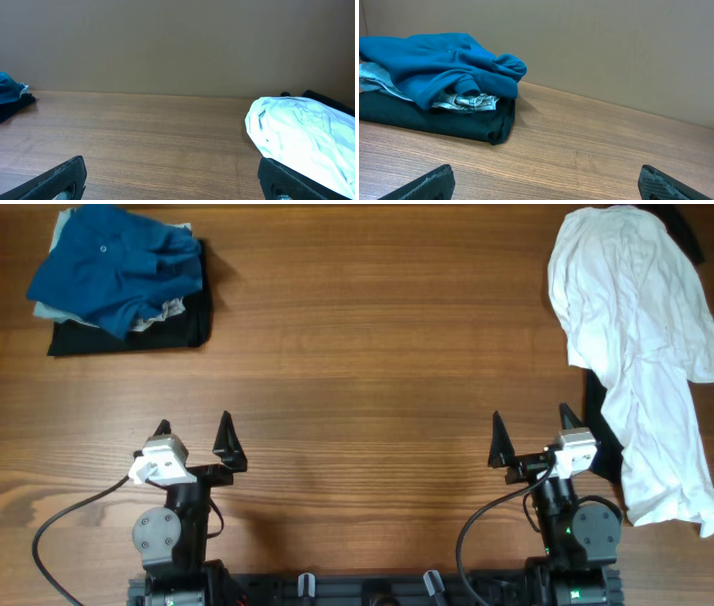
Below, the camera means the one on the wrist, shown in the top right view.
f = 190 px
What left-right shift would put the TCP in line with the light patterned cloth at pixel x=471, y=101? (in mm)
Just about 132 mm to the left.
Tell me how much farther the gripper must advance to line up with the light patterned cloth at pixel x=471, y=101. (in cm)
23 cm ahead.
